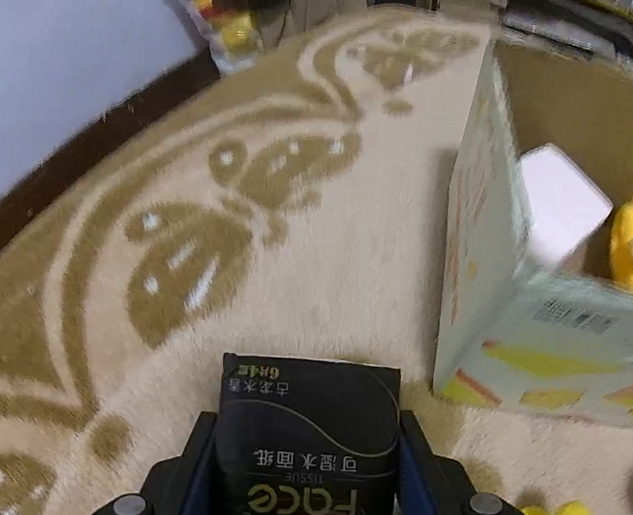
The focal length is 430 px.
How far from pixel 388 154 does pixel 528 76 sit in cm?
11.8

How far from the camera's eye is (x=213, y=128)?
1.085 ft

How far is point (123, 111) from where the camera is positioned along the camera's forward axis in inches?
41.11

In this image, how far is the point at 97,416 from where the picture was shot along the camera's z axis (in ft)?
0.578

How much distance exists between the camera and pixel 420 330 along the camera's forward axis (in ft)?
0.677

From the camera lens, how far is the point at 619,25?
0.785m

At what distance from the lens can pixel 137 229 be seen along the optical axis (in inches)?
10.35

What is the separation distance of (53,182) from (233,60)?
564 mm

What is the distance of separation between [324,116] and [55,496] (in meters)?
0.314

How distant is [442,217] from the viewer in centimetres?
24.9

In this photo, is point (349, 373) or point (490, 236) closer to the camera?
point (349, 373)

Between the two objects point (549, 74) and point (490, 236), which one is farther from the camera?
point (549, 74)

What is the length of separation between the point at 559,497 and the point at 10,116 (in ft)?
3.636

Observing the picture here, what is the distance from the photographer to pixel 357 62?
404 mm

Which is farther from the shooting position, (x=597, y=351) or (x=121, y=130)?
(x=121, y=130)

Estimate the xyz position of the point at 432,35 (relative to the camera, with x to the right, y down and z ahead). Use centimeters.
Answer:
(13.8, -26.9, 45.8)

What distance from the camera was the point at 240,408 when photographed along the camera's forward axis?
0.314 feet

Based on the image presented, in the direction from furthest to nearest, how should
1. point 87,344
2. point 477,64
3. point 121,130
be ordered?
point 121,130 → point 477,64 → point 87,344

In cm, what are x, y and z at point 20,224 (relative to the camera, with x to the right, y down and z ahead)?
(-72.4, -10.5, 88.5)

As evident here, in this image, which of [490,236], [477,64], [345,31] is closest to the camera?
[490,236]

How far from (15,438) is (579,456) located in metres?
0.295

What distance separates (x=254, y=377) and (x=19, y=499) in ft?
0.566

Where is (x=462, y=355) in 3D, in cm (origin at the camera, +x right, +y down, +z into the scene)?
(5.3, 3.4, 14.7)
